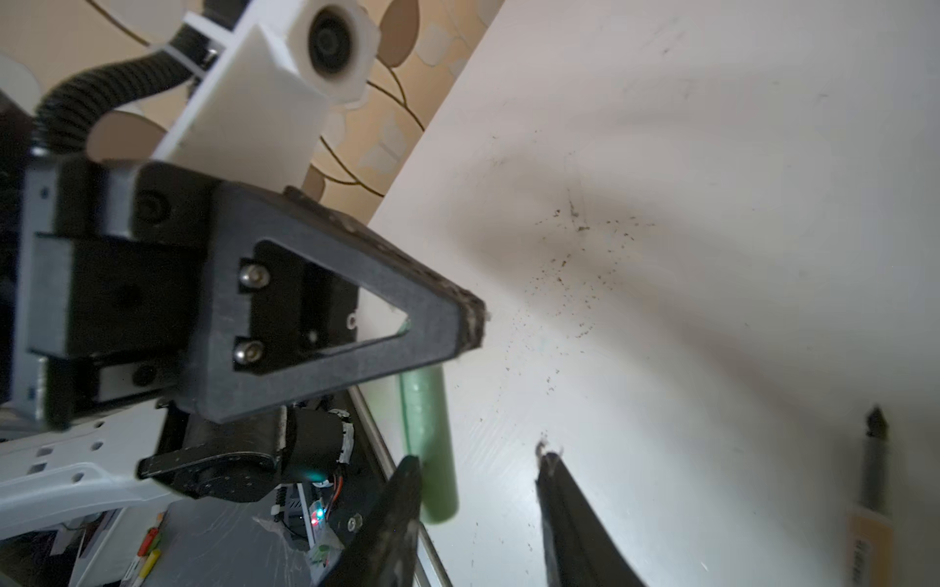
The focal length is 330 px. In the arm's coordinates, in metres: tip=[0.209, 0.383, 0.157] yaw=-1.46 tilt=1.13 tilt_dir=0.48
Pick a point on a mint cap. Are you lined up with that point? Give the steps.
Mint cap: pixel (428, 436)
Going straight down, the gripper lands at: (626, 482)
Error right in the picture ≈ -0.013 m
Error up in the picture ≈ 0.009 m
Picture right, in the arm's axes = (cos(yaw), sin(yaw)) = (cos(-1.46), sin(-1.46)) = (0.111, -0.994)
Picture up, in the arm's axes = (-sin(yaw), cos(yaw)) = (0.994, 0.111)
Move = error right * picture right + error up * picture up = -0.013 * (0.111, -0.994) + 0.009 * (0.994, 0.111) = (0.008, 0.014) m
New position = tip + move = (0.209, 0.383) + (0.008, 0.014) = (0.217, 0.397) m
Distance to move = sqrt(0.008^2 + 0.014^2) = 0.016 m
Lined up (within 0.02 m)? 0.016 < 0.02, so yes
